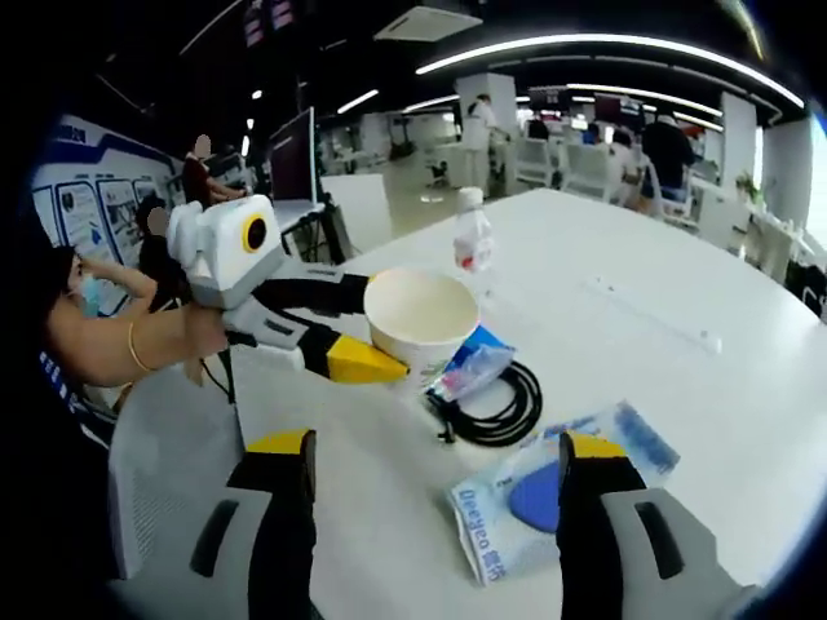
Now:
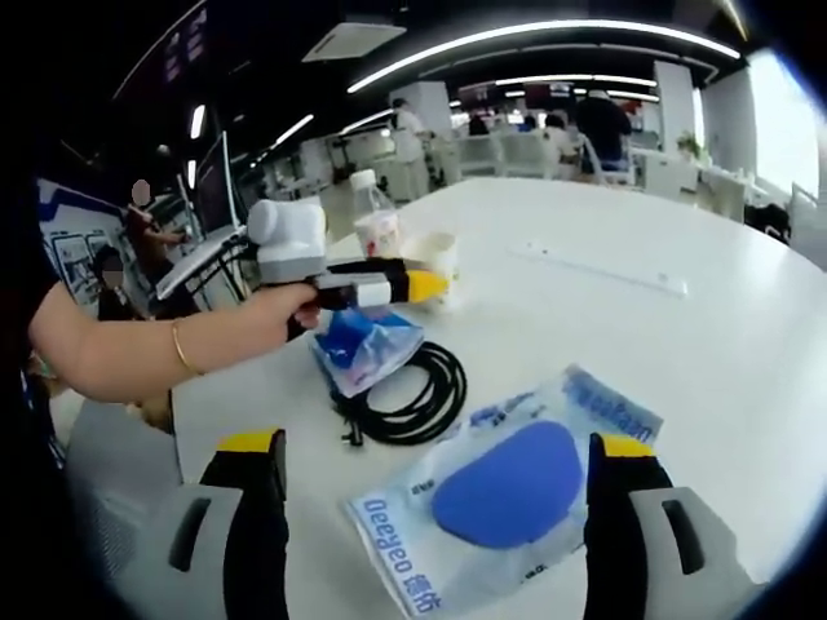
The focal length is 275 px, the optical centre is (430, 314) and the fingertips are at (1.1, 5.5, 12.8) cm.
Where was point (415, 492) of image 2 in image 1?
[498, 486]
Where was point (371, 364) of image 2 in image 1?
[470, 375]
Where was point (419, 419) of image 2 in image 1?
[503, 426]
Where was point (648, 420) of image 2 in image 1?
[670, 455]
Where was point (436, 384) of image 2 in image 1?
[518, 399]
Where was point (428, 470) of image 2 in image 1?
[510, 470]
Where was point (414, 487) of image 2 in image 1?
[498, 482]
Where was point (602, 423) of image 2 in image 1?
[637, 450]
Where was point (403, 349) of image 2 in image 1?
[497, 366]
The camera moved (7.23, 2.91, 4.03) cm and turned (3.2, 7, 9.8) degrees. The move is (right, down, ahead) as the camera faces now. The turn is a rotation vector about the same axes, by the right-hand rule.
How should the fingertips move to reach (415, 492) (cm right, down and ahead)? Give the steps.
Same point in image 1: (498, 486)
Lens distortion: too large to triangulate
Depth ≈ 16.1 cm
Right of the camera ≈ -1.0 cm
Down from the camera ≈ 12.4 cm
From the fingertips = (right, down, depth) - fingertips = (-1.0, 12.4, 16.1) - (1.1, 5.5, 12.8) = (-2.1, 6.9, 3.3) cm
Would the fingertips close on that exact spot? no
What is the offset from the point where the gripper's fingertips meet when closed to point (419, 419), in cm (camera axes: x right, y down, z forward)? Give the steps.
Same point in image 1: (503, 426)
Lens distortion: too large to triangulate
Depth ≈ 21.5 cm
Right of the camera ≈ -0.9 cm
Down from the camera ≈ 8.7 cm
From the fingertips = (right, down, depth) - fingertips = (-0.9, 8.7, 21.5) - (1.1, 5.5, 12.8) = (-2.0, 3.2, 8.7) cm
Would the fingertips close on that exact spot? no
